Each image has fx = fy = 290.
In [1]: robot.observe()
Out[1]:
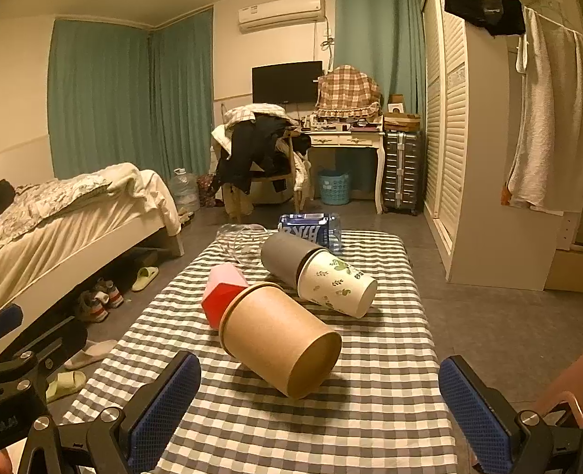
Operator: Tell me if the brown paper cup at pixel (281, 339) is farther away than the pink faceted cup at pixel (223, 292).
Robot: Nope
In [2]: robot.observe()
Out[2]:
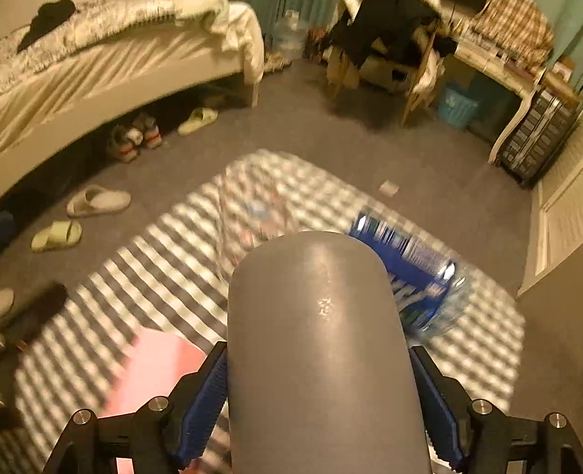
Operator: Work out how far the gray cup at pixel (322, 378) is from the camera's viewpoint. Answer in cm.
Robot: 6.7
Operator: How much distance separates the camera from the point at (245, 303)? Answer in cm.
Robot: 9.1
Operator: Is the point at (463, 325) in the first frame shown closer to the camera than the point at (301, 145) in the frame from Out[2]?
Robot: Yep
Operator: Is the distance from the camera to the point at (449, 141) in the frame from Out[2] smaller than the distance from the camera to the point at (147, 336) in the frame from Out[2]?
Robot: Nope
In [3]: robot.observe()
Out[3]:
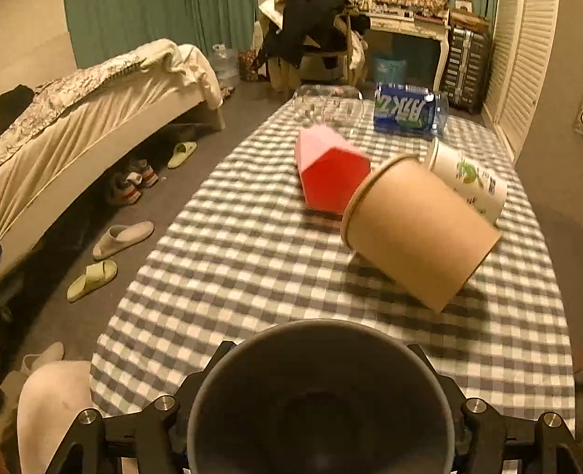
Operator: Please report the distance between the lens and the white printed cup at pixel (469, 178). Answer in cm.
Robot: 21.0
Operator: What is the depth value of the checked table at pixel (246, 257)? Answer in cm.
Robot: 23.8
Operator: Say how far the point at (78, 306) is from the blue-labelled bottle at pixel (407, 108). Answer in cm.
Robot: 115.3
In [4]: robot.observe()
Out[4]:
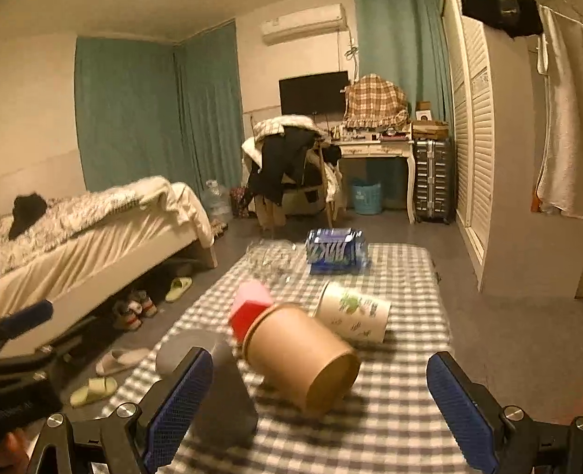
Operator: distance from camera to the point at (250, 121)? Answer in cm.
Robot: 310.9
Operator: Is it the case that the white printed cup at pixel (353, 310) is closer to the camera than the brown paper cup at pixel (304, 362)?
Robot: Nope
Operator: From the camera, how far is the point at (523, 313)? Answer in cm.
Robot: 95.2
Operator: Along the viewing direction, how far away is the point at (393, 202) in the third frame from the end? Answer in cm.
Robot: 114.3
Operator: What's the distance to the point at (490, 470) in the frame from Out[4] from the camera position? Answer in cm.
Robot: 4.2
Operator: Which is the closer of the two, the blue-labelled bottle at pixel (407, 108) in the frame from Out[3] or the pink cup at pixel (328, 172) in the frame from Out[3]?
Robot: pink cup
